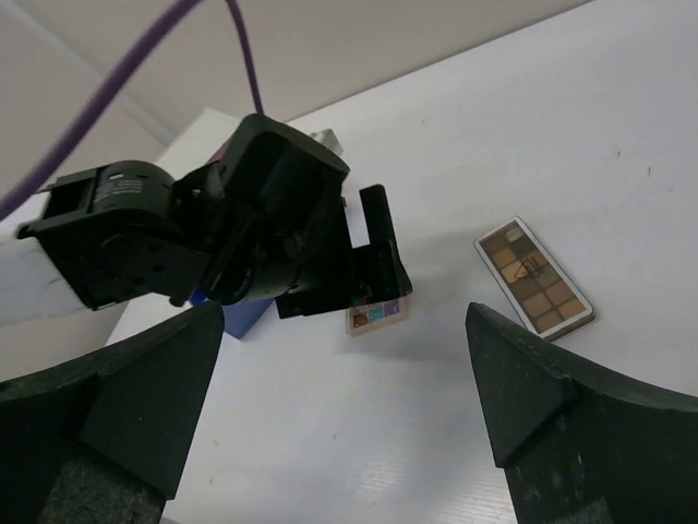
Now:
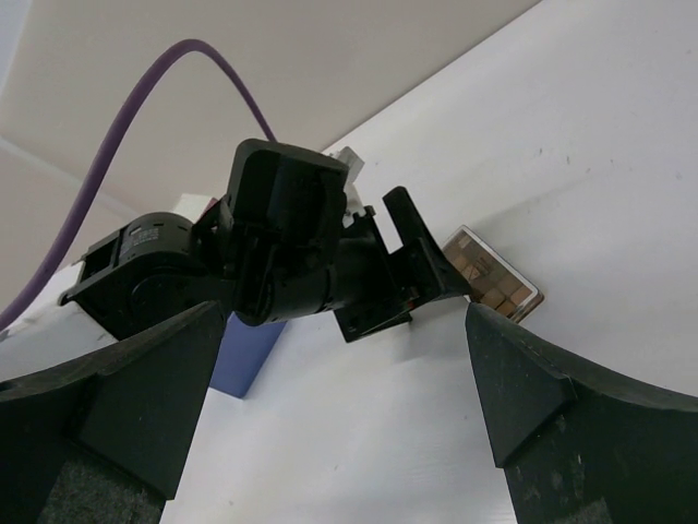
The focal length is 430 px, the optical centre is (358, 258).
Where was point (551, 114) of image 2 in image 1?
[639, 115]
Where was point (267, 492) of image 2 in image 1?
[258, 443]
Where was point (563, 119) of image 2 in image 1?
[652, 124]
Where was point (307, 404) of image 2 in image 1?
[312, 364]
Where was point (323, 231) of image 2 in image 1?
moved
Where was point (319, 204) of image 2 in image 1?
moved
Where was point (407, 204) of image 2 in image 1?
moved
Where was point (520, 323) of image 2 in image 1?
[564, 337]
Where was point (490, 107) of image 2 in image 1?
[567, 91]
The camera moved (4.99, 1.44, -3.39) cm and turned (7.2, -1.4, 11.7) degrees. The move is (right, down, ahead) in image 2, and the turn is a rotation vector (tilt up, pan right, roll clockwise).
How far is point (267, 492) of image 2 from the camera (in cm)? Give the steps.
Match in image 1: (258, 443)
Lens distortion: small
Without the rotation = (258, 443) rotated by (-7.2, 1.4, -11.7) degrees = (310, 527)
Parallax in x = 310 - 267 = 43 px
Pixels from centre = 310 - 358 = -48 px
Depth = (focal length * move right - pixels from centre * move ahead) / parallax = (430 * 4.99 - (-48) * (-3.39)) / 43 = (2145.7 - 162.72) / 43 = 1982.98 / 43 = 46.1 cm
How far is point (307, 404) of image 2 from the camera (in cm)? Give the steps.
Match in image 1: (312, 364)
Lens distortion: small
Without the rotation = (312, 364) rotated by (-7.2, 1.4, -11.7) degrees = (350, 429)
Parallax in x = 350 - 307 = 43 px
Pixels from centre = 350 - 358 = -8 px
Depth = (focal length * move right - pixels from centre * move ahead) / parallax = (430 * 4.99 - (-8) * (-3.39)) / 43 = (2145.7 - 27.12) / 43 = 2118.58 / 43 = 49.3 cm
